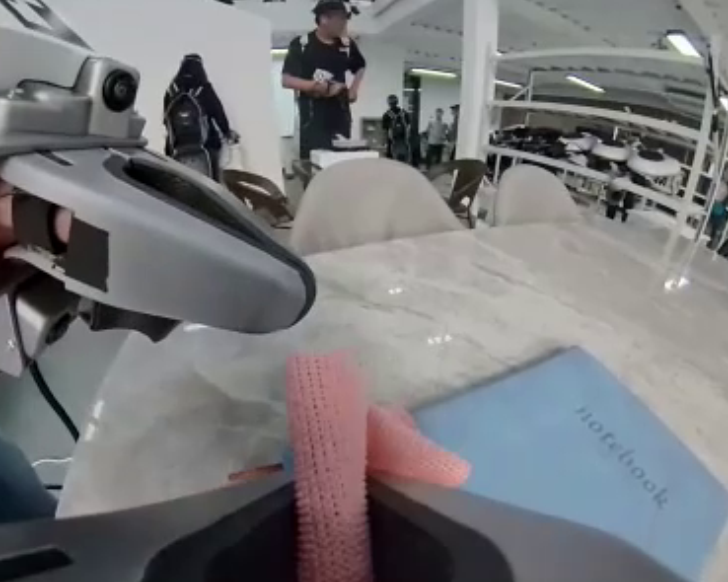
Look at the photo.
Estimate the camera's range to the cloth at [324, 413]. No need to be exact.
It's about 0.09 meters away.
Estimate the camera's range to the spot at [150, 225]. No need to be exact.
It's about 0.07 meters away.
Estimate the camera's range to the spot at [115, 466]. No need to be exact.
It's about 0.11 meters away.
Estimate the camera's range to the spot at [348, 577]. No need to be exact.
It's about 0.06 meters away.
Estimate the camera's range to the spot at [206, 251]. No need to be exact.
It's about 0.08 meters away.
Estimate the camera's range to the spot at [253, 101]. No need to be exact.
It's about 2.79 meters away.
